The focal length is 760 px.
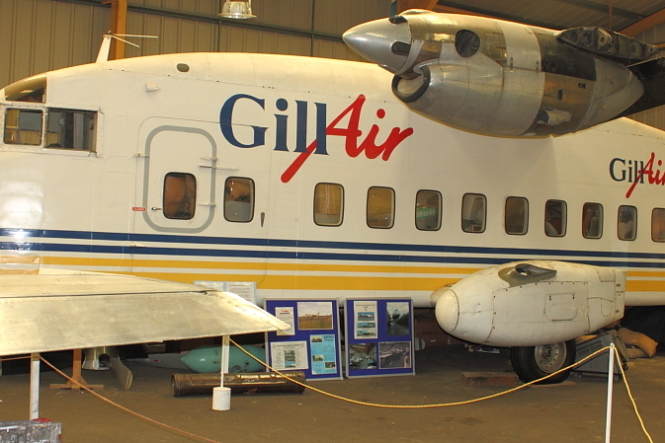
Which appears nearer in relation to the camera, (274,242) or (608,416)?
(608,416)

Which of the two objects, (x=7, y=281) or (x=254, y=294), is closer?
(x=7, y=281)

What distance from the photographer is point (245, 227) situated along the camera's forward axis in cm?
965

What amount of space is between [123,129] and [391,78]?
391 cm

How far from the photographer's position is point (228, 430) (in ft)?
24.8

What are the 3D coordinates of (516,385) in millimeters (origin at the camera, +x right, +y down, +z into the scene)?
(2518, 2250, 10543)

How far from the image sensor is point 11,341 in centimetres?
352

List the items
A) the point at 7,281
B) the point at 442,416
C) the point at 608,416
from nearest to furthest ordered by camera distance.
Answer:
the point at 7,281, the point at 608,416, the point at 442,416

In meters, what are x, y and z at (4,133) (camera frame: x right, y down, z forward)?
(-3.84, -1.03, 8.81)

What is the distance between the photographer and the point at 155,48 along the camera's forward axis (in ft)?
64.0

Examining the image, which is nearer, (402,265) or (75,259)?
(75,259)

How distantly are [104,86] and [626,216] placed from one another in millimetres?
8321

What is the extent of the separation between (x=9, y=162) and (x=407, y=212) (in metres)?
5.14

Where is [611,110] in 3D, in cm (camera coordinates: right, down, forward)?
(379, -151, 1043)

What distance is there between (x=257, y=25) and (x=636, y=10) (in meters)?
12.5

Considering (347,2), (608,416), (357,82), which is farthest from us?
(347,2)

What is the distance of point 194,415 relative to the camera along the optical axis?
8.06 m

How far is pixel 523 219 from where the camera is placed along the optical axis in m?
11.4

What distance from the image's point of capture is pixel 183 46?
65.0 ft

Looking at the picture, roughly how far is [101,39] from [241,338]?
471 inches

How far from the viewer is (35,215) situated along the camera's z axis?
28.7 feet

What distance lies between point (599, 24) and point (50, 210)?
2107 centimetres

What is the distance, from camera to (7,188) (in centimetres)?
864
